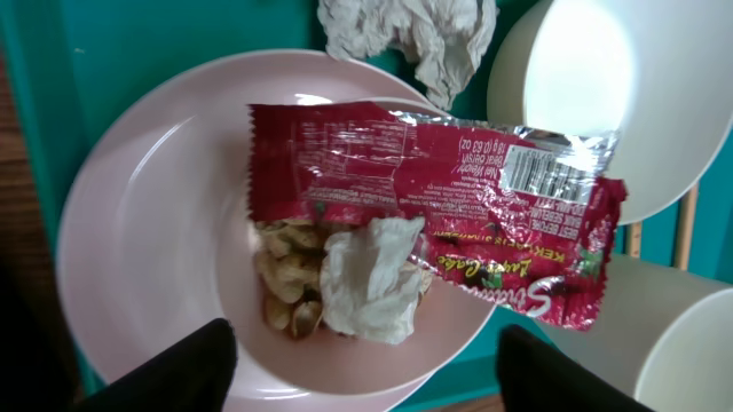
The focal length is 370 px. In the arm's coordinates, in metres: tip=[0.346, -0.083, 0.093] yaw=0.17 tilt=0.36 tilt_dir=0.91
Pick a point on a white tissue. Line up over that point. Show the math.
White tissue: at (370, 290)
Going straight down, the gripper lands at: (335, 280)
Gap right in the picture ~ 0.010 m
Gap up in the picture ~ 0.000 m
Picture right, in the arm's axes = (cos(yaw), sin(yaw)) = (cos(0.17), sin(0.17)) = (0.986, 0.169)
Picture up, in the arm's axes = (-sin(yaw), cos(yaw)) = (-0.169, 0.986)
Move = gap right * picture right + gap up * picture up = 0.010 * (0.986, 0.169) + 0.000 * (-0.169, 0.986) = (0.010, 0.002) m
Goal = tip + move = (0.346, -0.083) + (0.010, 0.002) = (0.356, -0.081) m
Distance to move = sqrt(0.010**2 + 0.002**2) = 0.010 m
Lined up before the move (within 0.02 m)? 0.010 < 0.02, so yes
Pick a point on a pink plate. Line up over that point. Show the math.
Pink plate: at (156, 275)
Going straight down, the gripper lands at: (335, 280)
Gap right in the picture ~ -0.070 m
Gap up in the picture ~ -0.009 m
Picture right, in the arm's axes = (cos(yaw), sin(yaw)) = (cos(0.17), sin(0.17)) = (0.986, 0.169)
Picture up, in the arm's axes = (-sin(yaw), cos(yaw)) = (-0.169, 0.986)
Move = gap right * picture right + gap up * picture up = -0.070 * (0.986, 0.169) + (-0.009) * (-0.169, 0.986) = (-0.067, -0.021) m
Goal = tip + move = (0.346, -0.083) + (-0.067, -0.021) = (0.279, -0.104) m
Distance to move = sqrt((-0.067)**2 + (-0.021)**2) = 0.070 m
Lined up before the move (within 0.02 m)? 0.070 >= 0.02, so no
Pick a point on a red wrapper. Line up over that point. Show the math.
Red wrapper: at (355, 164)
Going straight down, the gripper lands at: (335, 280)
Gap right in the picture ~ 0.005 m
Gap up in the picture ~ 0.042 m
Picture right, in the arm's axes = (cos(yaw), sin(yaw)) = (cos(0.17), sin(0.17)) = (0.986, 0.169)
Picture up, in the arm's axes = (-sin(yaw), cos(yaw)) = (-0.169, 0.986)
Move = gap right * picture right + gap up * picture up = 0.005 * (0.986, 0.169) + 0.042 * (-0.169, 0.986) = (-0.002, 0.042) m
Goal = tip + move = (0.346, -0.083) + (-0.002, 0.042) = (0.344, -0.041) m
Distance to move = sqrt((-0.002)**2 + 0.042**2) = 0.042 m
Lined up before the move (within 0.02 m)? 0.042 >= 0.02, so no
